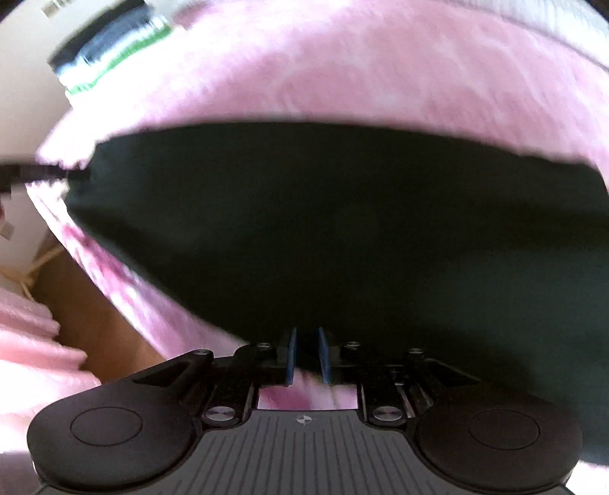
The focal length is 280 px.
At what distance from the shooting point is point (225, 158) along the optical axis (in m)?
0.193

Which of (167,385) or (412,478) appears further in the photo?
(167,385)

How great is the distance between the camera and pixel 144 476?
3.3cm

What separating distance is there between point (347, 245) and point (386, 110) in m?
0.168

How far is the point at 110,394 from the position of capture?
0.176 feet

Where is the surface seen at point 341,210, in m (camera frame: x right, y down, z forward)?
(0.021, -0.031, 0.161)

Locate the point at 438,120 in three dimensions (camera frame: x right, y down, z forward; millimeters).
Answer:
(127, -137, 224)

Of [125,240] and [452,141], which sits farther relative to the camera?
[125,240]

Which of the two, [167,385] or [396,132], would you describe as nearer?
[167,385]

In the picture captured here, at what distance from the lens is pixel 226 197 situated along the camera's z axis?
18.0 cm

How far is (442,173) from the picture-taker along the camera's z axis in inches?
6.02

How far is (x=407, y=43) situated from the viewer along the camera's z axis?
29.4 centimetres

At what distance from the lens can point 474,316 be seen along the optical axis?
0.415 feet

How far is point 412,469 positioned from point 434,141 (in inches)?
7.21

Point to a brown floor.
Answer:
[87,304]

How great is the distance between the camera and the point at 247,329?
0.493 feet

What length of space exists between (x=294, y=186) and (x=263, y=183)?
0.84 inches

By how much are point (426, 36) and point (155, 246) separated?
46.1 cm
